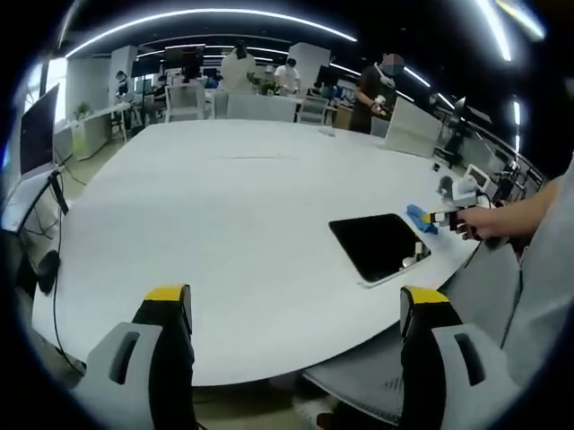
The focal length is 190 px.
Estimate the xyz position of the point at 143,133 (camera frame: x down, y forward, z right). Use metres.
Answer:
(-0.475, 0.785, -0.891)

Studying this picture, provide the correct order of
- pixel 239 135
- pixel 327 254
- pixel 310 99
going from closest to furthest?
pixel 327 254 → pixel 239 135 → pixel 310 99

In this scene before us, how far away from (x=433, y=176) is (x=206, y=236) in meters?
1.246

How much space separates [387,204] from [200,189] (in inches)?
21.85

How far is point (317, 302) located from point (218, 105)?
2.033 m

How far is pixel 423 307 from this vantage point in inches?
2.92

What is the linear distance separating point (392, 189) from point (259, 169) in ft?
1.638

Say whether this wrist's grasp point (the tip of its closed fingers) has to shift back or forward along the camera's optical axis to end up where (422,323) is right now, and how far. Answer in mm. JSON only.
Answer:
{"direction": "back", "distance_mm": 62}

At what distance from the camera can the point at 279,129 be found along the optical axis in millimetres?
1047

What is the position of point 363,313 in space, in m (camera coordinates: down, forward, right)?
(0.154, 0.251, 0.109)

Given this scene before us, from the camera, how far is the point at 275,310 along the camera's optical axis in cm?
24.1

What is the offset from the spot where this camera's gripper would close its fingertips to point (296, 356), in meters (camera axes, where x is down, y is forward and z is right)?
(0.127, 0.065, 0.007)

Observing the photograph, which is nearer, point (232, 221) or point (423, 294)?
point (423, 294)

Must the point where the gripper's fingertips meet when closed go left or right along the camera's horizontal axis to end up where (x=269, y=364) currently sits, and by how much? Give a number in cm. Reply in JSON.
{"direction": "left", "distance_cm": 2.6}

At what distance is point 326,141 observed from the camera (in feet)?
3.156

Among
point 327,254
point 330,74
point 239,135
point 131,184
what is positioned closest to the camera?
point 327,254

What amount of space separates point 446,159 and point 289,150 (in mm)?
1913

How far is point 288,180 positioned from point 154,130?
3.148 ft

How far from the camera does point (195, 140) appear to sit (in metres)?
0.778

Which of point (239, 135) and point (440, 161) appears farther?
point (440, 161)

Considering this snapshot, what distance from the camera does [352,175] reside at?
693mm

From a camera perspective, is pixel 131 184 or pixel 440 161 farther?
pixel 440 161

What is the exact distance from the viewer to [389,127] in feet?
3.312

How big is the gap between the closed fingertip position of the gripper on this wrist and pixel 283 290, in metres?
0.160

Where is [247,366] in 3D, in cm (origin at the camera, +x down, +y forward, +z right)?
(18.3, 16.7, -5.5)

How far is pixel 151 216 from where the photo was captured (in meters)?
0.344

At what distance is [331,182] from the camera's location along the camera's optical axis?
61.4 cm
